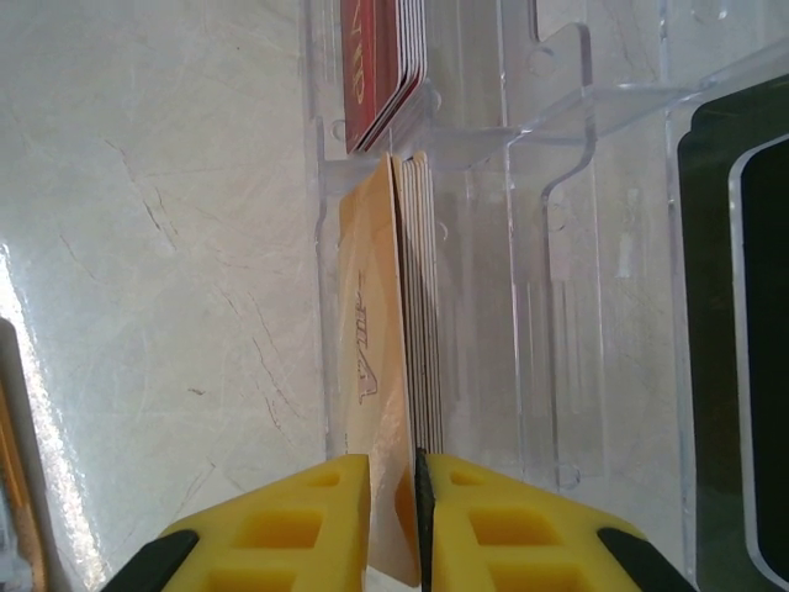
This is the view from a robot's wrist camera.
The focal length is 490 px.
Operator: What would it take, sideways and vertically, for the arm to point at the orange credit card located at (376,371), in mm? Answer in JSON. Positive means right and up.
Robot: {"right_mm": -4, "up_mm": 12}
Operator: remaining TCP advance to the orange credit card located at (376,371), in mm? Answer in JSON.
Robot: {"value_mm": 19}
